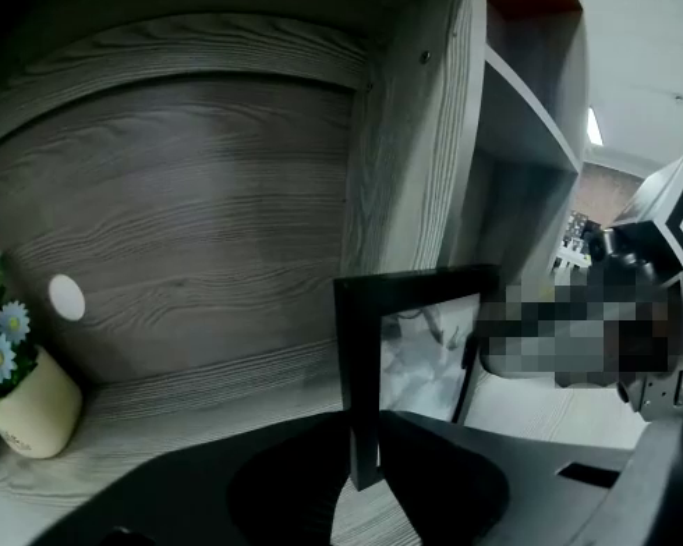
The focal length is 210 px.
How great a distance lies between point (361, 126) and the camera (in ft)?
0.562

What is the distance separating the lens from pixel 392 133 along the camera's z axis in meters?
0.135

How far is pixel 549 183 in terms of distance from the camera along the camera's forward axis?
0.204 meters

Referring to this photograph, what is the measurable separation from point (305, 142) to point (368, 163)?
6.3 centimetres

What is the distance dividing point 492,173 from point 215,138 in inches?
14.65

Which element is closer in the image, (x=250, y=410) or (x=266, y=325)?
(x=250, y=410)

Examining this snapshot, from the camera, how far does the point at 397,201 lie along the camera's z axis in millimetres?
138

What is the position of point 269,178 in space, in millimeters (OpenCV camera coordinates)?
(-65, -85, 183)

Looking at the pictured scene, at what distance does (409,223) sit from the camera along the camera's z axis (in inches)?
5.15

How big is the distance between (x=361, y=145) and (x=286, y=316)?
19.3 centimetres

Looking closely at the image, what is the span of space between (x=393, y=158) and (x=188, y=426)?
11.17 inches

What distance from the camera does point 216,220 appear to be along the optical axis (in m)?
0.178

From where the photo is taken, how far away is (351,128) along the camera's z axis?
18.7 centimetres

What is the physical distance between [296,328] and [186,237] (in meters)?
0.152

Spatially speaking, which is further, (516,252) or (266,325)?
(516,252)

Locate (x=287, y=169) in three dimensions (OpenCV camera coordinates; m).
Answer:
(-0.050, -0.095, 0.186)

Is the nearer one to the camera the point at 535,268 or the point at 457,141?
the point at 457,141

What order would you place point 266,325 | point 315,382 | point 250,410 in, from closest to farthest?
point 250,410 < point 315,382 < point 266,325

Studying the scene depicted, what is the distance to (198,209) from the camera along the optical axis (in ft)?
0.551

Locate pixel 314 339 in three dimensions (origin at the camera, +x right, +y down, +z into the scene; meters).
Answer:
(-0.037, 0.086, 0.265)

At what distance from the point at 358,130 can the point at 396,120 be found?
5.8 centimetres

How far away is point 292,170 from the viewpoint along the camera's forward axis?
188mm

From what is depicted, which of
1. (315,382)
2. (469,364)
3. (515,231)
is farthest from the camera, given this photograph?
(515,231)
